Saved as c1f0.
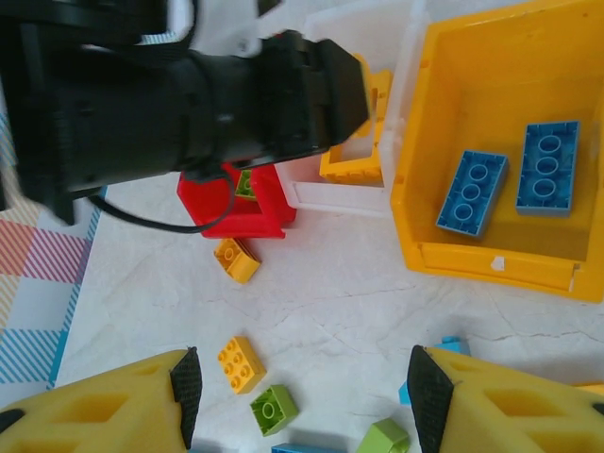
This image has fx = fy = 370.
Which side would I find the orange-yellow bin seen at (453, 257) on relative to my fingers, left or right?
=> Hmm, right.
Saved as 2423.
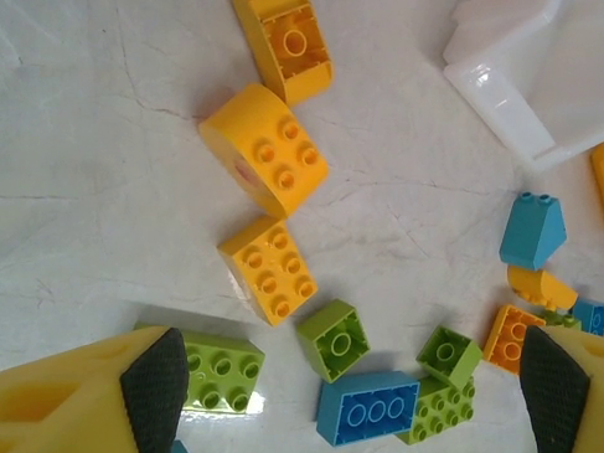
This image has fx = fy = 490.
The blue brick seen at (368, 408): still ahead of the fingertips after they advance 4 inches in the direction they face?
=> yep
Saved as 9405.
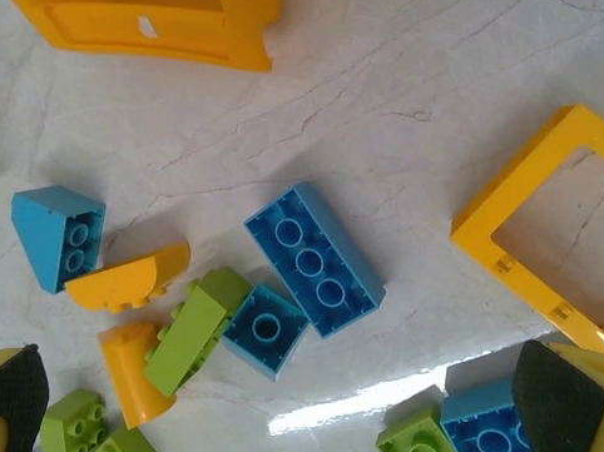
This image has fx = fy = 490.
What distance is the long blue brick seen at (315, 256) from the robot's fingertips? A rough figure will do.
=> Looks like 5 inches.
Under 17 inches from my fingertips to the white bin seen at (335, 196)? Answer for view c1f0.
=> yep
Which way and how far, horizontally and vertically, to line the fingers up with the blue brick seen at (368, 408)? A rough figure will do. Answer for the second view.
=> Go 0 inches right and 7 inches down.
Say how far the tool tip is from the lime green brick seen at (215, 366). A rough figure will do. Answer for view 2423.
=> Around 7 inches, I'd say.
